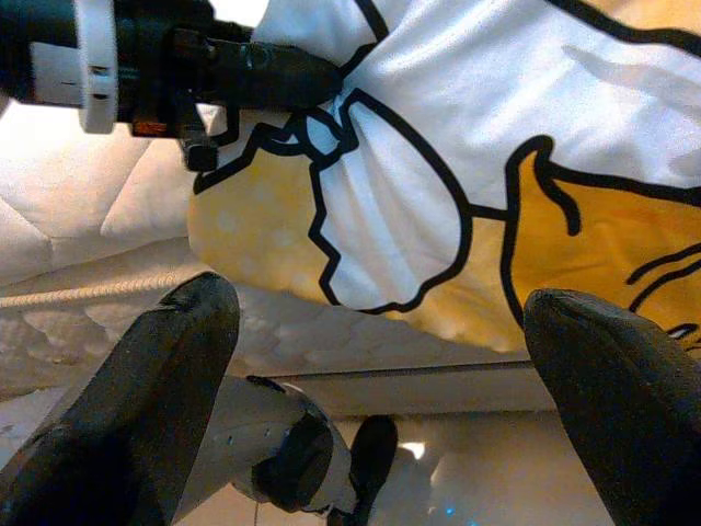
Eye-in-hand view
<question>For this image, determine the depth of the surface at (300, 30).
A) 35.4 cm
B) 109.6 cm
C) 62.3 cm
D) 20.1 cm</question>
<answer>D)</answer>
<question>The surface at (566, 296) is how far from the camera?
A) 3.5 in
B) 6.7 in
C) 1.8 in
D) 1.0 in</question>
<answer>A)</answer>
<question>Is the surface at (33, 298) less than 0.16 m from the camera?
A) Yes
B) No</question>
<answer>B)</answer>
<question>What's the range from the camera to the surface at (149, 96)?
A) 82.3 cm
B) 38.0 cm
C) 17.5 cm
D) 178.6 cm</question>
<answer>C)</answer>
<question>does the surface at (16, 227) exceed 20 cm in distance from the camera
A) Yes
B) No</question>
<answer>A)</answer>
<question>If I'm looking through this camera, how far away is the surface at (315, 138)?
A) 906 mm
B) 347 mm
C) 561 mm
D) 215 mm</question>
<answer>D)</answer>
